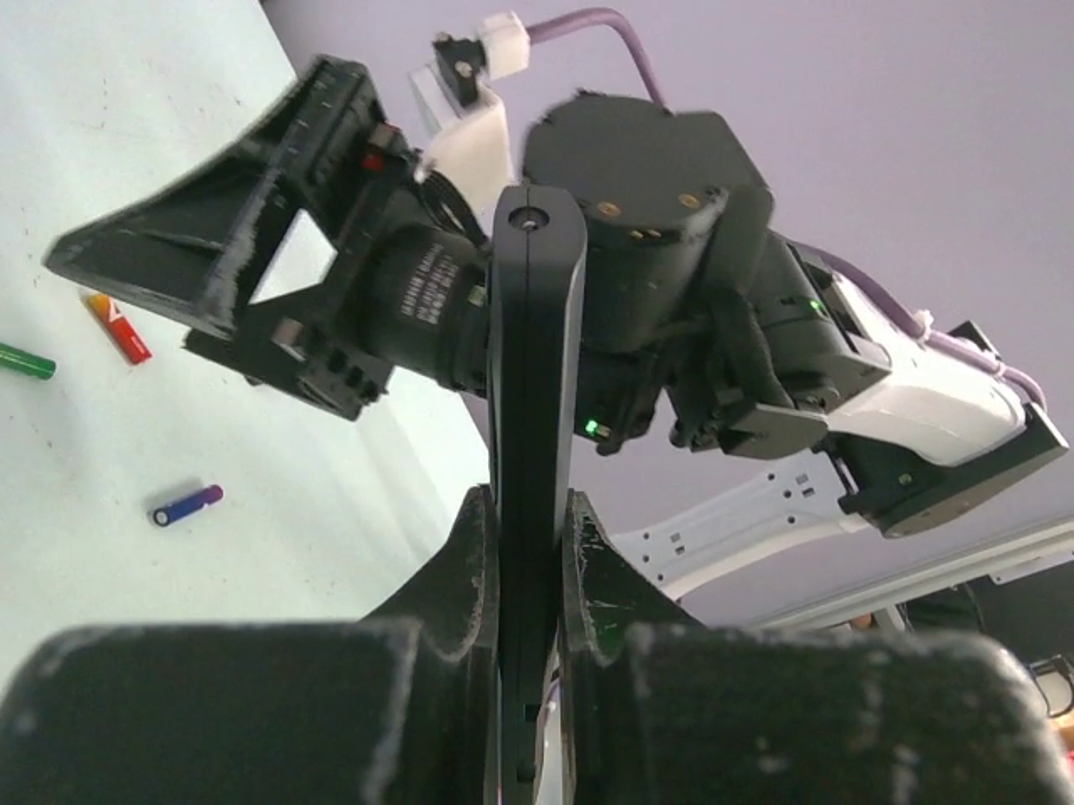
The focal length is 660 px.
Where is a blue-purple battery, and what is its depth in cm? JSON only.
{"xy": [187, 505], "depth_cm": 35.3}
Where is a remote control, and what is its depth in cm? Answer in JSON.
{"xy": [534, 386], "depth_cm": 9.2}
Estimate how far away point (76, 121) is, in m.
0.404
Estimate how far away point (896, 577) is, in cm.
81.5
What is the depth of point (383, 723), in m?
0.039
